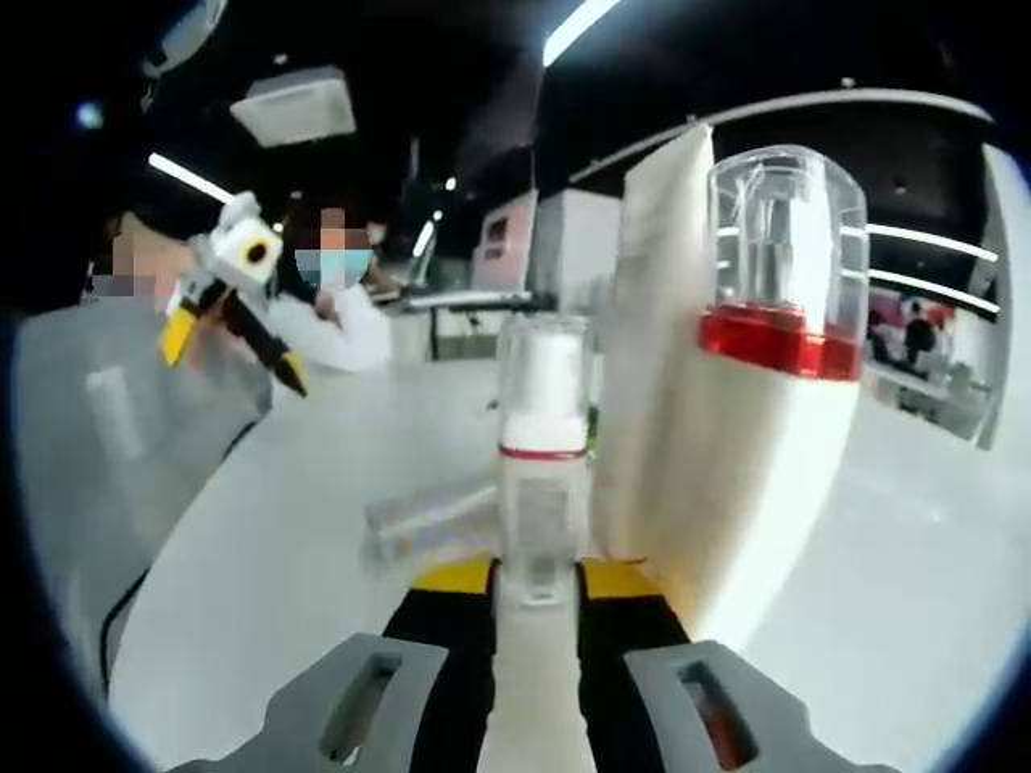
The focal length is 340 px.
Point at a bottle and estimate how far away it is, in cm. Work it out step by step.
Pixel: (542, 483)
Edge pixels: (501, 458), (585, 460)
Span in the image = √((585 − 501)² + (460 − 458)²) = 84 px
Actual span ≈ 2.5 cm
Depth = focal length × actual span / span in the image = 340 × 2.5 / 84 = 10.1 cm
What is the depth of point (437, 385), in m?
0.48
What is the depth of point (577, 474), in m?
0.10
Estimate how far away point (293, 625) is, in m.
0.10
